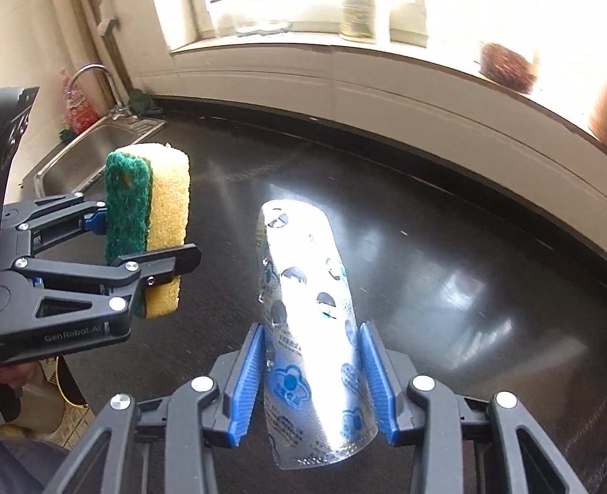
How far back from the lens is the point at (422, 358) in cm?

Approx. 24.2 cm.

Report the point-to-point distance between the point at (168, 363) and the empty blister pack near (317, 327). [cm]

Approx. 23.8 cm.

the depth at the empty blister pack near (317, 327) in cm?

Approx. 10.3 cm.

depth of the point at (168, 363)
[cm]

Approx. 26.1 cm.

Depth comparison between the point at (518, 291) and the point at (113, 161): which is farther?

The point at (518, 291).

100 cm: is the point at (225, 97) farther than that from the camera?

No.

